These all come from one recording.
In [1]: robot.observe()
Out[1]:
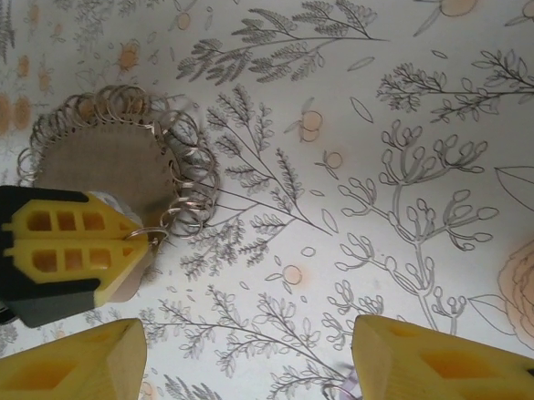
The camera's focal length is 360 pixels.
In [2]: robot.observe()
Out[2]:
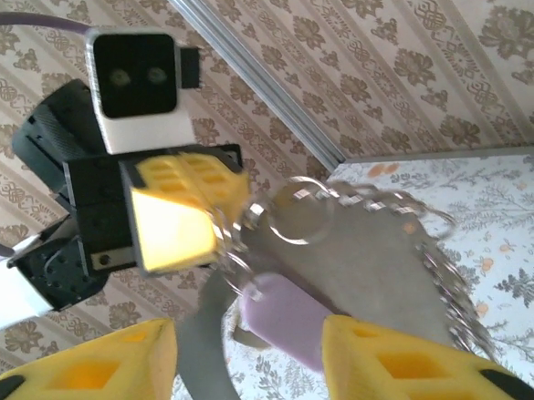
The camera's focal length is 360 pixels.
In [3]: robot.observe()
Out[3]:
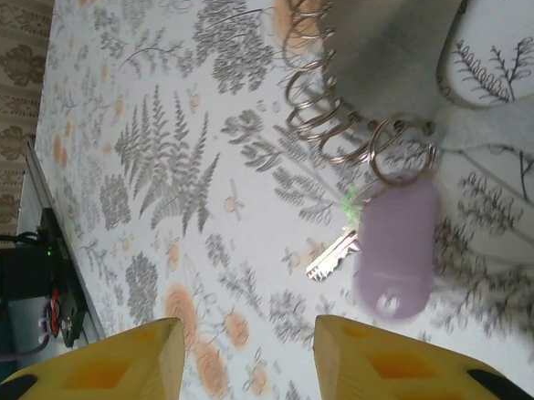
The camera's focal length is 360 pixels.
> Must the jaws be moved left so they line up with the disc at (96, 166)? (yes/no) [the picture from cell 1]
yes
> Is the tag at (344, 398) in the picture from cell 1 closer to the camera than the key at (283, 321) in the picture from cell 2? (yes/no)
no
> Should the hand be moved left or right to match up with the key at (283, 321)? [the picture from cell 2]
right
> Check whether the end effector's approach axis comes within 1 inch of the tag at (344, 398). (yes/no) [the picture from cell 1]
no
